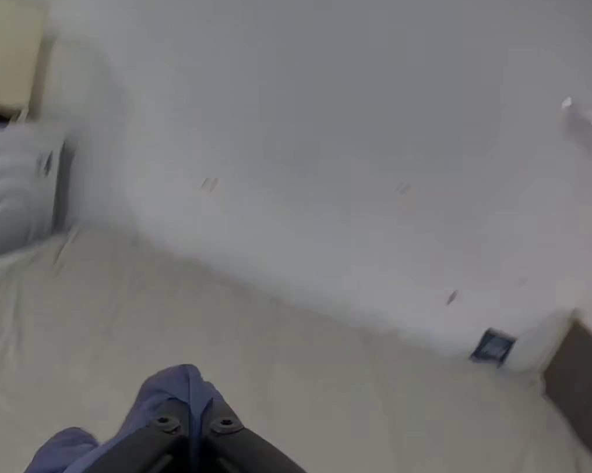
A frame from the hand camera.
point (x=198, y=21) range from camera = 99.9 cm.
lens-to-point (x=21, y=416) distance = 32.3 cm.
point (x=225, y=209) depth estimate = 114.7 cm.
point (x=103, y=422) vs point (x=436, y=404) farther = Point (x=436, y=404).
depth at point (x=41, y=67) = 104.4 cm.
